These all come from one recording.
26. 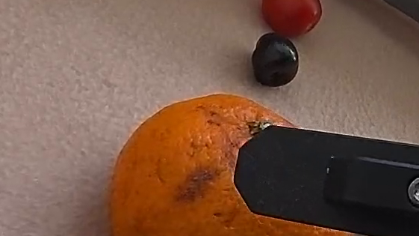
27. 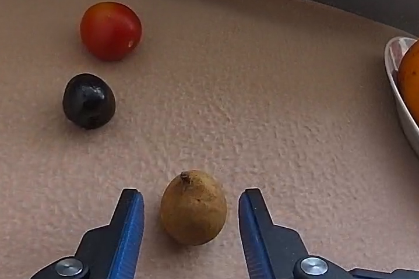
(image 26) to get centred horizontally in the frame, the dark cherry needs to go left.
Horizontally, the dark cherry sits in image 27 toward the left.
